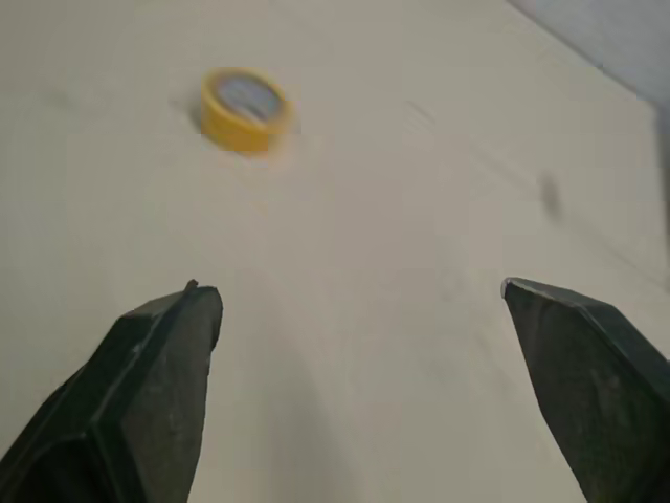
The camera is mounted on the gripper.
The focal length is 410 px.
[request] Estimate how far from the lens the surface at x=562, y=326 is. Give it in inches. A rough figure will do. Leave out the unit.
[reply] 3
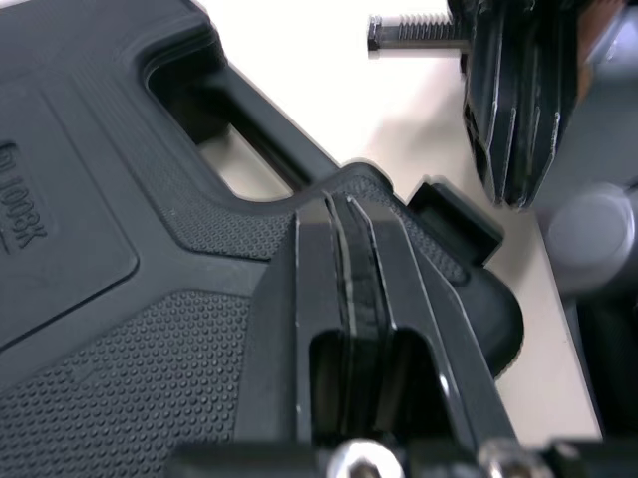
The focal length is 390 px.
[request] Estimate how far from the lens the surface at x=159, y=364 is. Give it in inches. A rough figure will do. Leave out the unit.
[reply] 3
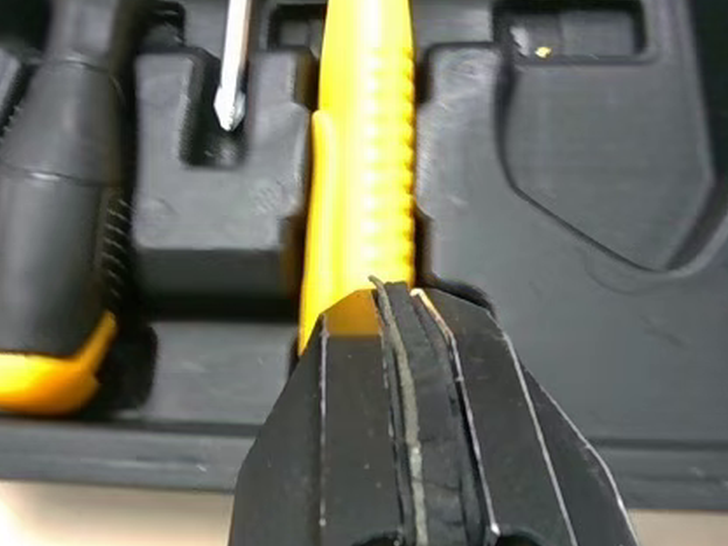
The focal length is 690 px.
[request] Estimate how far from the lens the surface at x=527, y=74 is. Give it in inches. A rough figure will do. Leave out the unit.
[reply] 5
